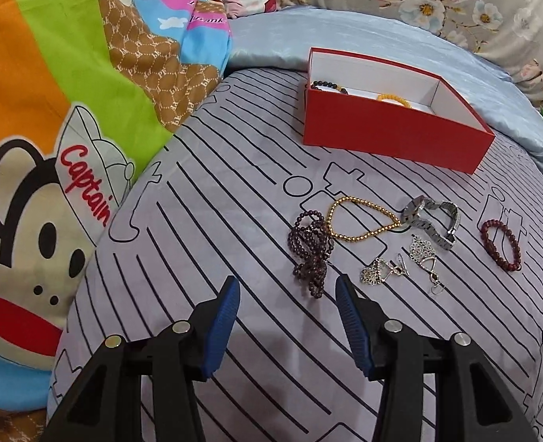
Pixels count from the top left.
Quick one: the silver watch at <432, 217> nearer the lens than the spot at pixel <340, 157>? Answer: Yes.
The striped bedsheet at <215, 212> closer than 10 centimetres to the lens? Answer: No.
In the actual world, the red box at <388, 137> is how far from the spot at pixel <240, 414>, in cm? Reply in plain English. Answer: Going straight from the red box at <388, 137> to the spot at pixel <240, 414> covers 26.9 centimetres.
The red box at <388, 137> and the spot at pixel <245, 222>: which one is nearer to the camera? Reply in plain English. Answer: In this photo, of the red box at <388, 137> and the spot at pixel <245, 222>, the one closer to the camera is the spot at pixel <245, 222>.
